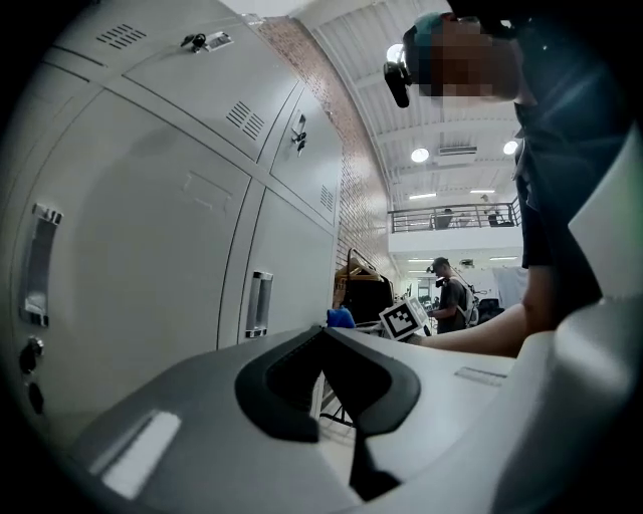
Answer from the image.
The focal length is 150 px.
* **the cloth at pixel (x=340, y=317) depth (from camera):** 346 mm.
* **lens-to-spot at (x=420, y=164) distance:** 3934 mm.
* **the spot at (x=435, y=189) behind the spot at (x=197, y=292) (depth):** 4246 mm.
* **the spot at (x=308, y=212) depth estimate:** 357 mm.
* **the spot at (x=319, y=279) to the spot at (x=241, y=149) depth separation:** 190 mm.
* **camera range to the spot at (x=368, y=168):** 2932 mm.
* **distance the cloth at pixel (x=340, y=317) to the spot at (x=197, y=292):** 295 mm.
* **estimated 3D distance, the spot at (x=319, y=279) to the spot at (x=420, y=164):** 5618 mm.
